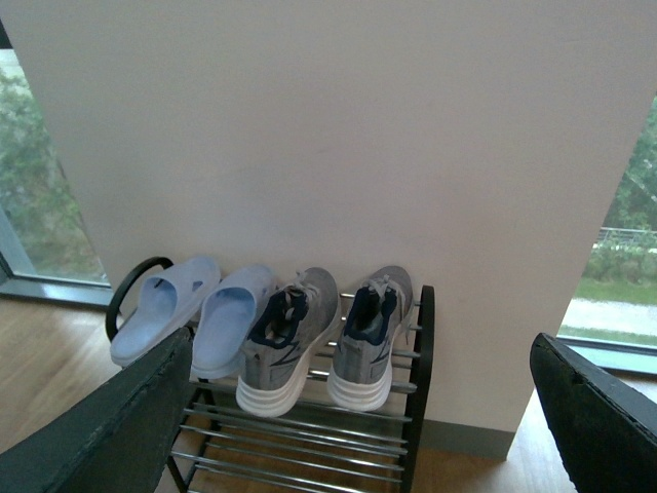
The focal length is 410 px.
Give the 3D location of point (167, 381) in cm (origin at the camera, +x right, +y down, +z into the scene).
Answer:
(-3.4, 2.7, 8.5)

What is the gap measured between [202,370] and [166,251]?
0.950 ft

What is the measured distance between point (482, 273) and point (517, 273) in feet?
0.17

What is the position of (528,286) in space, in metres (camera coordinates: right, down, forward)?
(0.313, 0.054, 0.639)

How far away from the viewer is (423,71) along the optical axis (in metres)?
0.52

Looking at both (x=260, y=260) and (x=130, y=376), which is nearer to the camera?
(x=130, y=376)

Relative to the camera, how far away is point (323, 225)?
65.4 cm

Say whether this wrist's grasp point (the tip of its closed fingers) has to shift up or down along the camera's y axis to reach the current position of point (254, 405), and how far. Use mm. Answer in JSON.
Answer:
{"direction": "down", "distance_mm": 175}

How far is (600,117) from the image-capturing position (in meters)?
0.51

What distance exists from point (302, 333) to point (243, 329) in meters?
0.10

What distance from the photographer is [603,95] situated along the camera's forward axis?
496 millimetres

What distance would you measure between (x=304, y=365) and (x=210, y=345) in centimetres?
13.1

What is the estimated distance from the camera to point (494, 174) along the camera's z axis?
56.9cm

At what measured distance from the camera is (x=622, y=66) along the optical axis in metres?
0.48

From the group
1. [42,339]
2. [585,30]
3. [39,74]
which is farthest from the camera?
[42,339]

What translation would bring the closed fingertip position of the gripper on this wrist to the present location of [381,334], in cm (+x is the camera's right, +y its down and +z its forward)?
(5.8, 8.1, 40.9)

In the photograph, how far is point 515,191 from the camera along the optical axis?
575 mm

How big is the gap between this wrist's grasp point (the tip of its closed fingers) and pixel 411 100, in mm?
505

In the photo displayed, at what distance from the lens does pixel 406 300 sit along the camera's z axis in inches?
23.12

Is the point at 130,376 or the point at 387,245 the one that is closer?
the point at 130,376

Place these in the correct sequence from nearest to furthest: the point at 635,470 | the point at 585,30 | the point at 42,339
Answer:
1. the point at 635,470
2. the point at 585,30
3. the point at 42,339

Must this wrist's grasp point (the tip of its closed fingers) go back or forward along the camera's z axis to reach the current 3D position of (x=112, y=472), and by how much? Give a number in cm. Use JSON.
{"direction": "back", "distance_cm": 3.1}

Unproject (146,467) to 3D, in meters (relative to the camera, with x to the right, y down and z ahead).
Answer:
(-0.036, 0.043, 0.080)

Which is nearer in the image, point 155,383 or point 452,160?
point 155,383

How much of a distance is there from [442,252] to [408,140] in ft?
0.60

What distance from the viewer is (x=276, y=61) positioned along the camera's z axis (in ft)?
1.80

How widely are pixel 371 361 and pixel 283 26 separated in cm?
44.0
